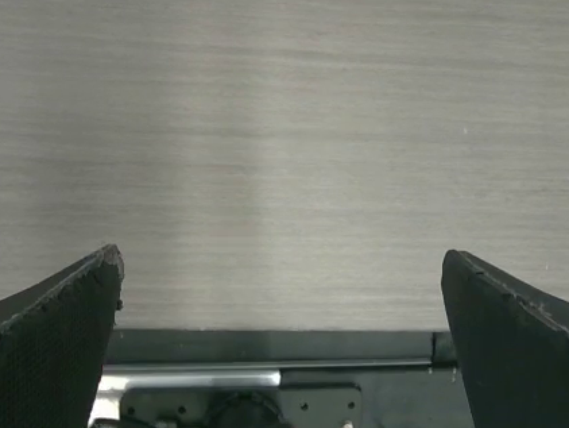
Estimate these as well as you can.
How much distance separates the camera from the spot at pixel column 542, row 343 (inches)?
3.6 inches.
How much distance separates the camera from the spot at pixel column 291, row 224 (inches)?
17.3 inches.
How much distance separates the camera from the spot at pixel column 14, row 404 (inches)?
3.6 inches.
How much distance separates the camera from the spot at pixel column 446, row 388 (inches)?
18.5 inches.
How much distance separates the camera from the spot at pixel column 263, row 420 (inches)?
14.5 inches.
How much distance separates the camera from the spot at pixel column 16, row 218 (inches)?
16.5 inches.
